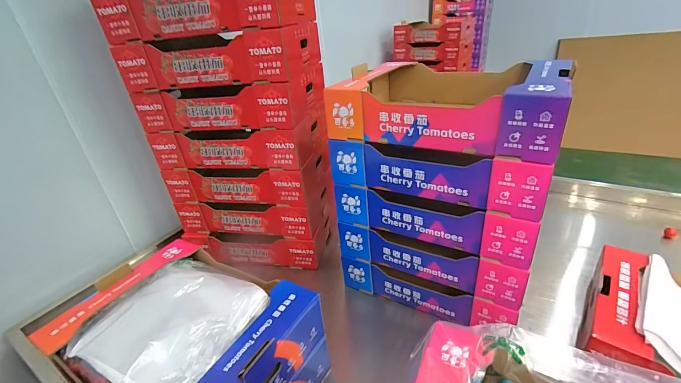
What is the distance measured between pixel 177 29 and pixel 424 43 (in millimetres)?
1668

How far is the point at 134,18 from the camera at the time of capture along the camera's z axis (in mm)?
687

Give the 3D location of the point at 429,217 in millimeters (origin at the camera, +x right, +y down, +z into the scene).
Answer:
(174, 50, 648)

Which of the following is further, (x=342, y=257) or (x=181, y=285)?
(x=342, y=257)

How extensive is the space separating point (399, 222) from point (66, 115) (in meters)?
0.848

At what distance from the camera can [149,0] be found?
65.9 centimetres

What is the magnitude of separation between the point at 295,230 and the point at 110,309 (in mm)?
423

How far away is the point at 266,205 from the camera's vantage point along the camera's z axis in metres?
0.876

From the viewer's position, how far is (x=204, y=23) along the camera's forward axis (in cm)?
66.8

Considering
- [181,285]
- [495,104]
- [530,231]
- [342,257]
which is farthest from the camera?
[342,257]

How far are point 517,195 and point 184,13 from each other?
0.708 meters

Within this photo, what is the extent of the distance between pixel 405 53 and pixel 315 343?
6.258ft

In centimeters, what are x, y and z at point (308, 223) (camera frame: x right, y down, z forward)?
(-8.3, 8.3, 86.9)

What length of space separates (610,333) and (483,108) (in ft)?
1.513

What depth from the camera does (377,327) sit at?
843 millimetres

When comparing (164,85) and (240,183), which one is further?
(240,183)

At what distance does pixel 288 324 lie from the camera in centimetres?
53.8

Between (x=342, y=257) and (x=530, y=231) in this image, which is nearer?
(x=530, y=231)

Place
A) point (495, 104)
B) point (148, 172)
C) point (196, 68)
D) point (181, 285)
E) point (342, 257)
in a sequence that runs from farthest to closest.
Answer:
1. point (148, 172)
2. point (342, 257)
3. point (196, 68)
4. point (181, 285)
5. point (495, 104)

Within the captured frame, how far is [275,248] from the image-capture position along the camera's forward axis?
3.044 ft

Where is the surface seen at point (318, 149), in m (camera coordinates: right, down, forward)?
(-0.061, -0.119, 0.932)

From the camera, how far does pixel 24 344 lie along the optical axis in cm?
82.5

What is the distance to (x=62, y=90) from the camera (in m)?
0.793
